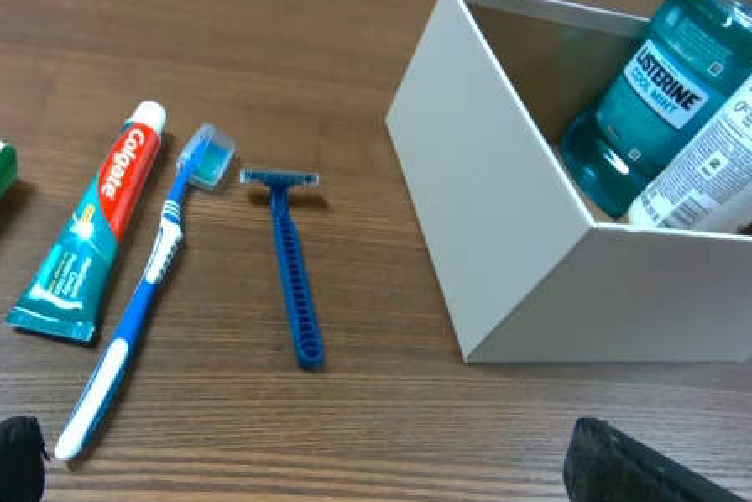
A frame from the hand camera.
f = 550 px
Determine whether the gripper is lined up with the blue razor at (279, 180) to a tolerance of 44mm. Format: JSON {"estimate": true}
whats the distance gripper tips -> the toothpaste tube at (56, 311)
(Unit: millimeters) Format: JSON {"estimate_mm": 162}
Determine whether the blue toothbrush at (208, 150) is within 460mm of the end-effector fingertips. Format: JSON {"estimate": true}
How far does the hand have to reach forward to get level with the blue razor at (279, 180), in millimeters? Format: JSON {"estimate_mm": 210}
